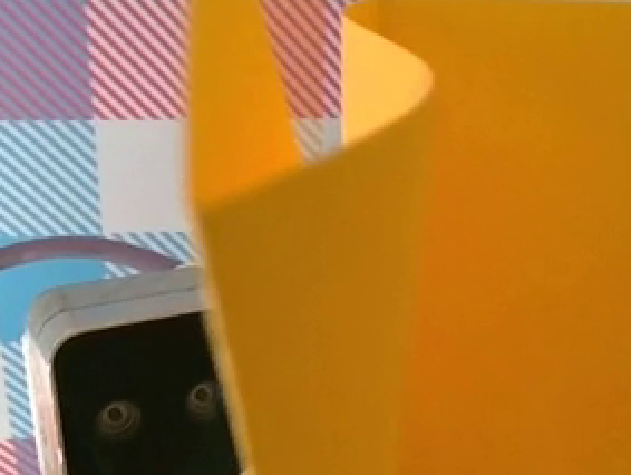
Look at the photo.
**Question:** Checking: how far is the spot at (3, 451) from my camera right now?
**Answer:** Approximately 68.2 centimeters.

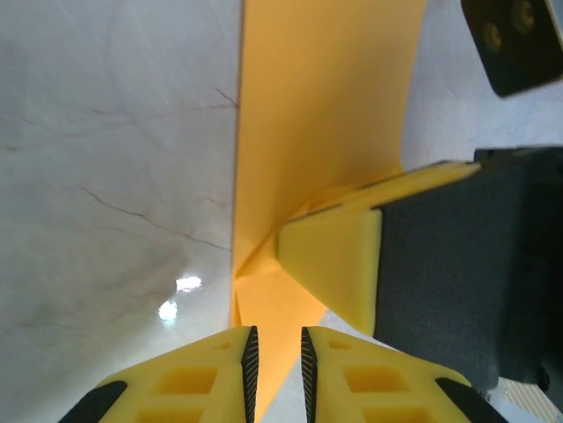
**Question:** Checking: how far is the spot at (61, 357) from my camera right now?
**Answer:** Approximately 8.2 centimeters.

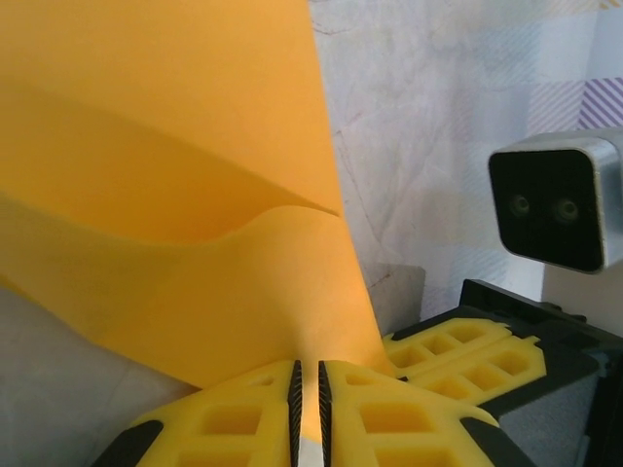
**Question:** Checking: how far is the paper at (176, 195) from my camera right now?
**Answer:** Approximately 6.6 centimeters.

